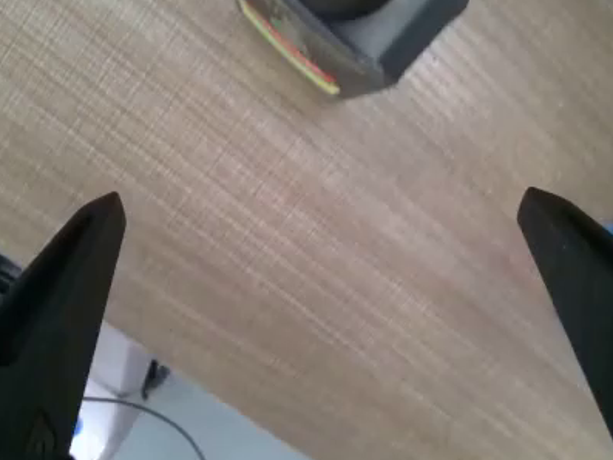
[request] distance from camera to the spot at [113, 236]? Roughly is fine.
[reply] 117mm
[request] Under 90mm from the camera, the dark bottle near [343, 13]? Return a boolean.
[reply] false
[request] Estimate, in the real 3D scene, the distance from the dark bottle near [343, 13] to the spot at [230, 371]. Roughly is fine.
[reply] 176mm
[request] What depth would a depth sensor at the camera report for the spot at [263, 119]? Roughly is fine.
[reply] 226mm
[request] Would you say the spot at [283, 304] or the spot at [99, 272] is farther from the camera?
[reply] the spot at [283, 304]
